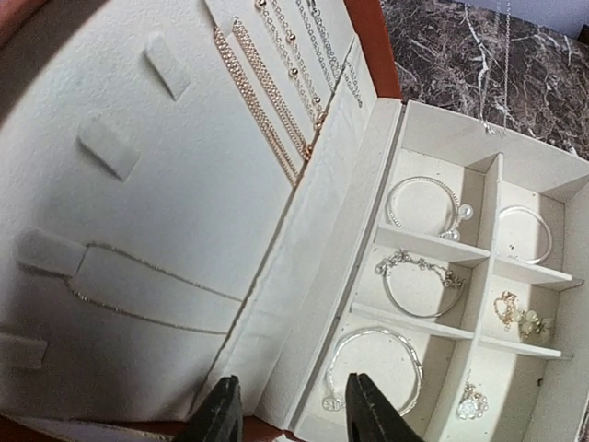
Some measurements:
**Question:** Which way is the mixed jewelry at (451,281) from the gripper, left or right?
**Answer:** Right.

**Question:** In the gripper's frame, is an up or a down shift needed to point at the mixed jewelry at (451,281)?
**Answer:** Down.

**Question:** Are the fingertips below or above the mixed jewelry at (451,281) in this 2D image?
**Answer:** Below.

